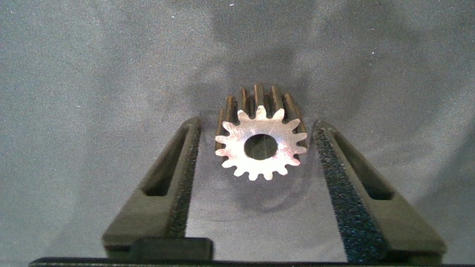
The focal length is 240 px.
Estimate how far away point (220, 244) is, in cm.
19.5
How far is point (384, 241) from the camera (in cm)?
6.5
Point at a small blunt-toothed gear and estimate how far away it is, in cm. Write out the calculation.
Location: (261, 132)
Endpoints: (216, 132), (306, 132)
Apparent span = 306 − 216 = 90 px
Real span ≈ 3.8 cm
Depth = focal length × real span / apparent span = 240 × 3.8 / 90 = 10.1 cm
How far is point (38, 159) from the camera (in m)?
0.146
